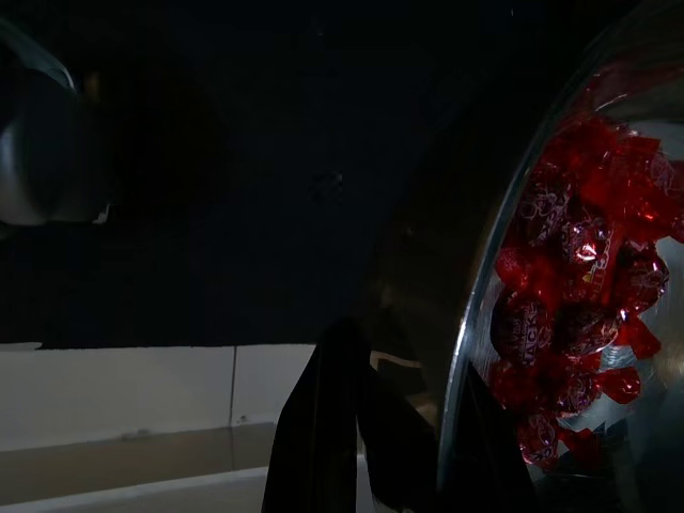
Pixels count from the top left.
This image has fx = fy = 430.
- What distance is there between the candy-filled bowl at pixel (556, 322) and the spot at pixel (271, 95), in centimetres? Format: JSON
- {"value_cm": 22}
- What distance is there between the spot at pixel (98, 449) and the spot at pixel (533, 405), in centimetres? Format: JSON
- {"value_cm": 27}
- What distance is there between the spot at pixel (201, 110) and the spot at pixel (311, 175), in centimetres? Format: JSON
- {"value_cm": 8}
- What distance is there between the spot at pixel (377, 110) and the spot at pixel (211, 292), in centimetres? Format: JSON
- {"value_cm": 17}
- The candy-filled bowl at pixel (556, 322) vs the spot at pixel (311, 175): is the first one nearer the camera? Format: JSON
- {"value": true}
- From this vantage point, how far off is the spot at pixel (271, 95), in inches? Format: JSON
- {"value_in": 11}
